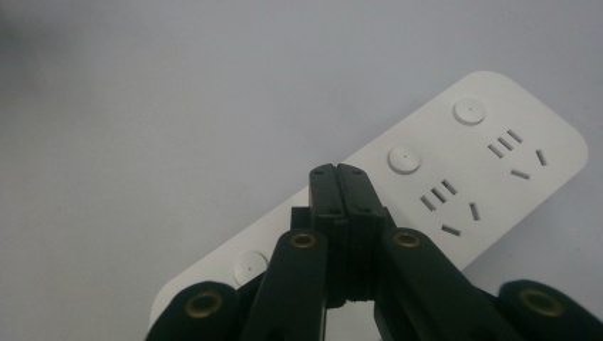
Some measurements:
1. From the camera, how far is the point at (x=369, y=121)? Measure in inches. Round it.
8 inches
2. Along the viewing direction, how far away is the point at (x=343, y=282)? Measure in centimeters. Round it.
8 centimeters
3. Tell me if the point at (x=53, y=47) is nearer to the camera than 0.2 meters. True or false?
False
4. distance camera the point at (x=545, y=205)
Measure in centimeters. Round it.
16 centimeters
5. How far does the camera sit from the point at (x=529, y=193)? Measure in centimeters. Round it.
13 centimeters
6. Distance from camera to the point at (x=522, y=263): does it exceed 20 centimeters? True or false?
False
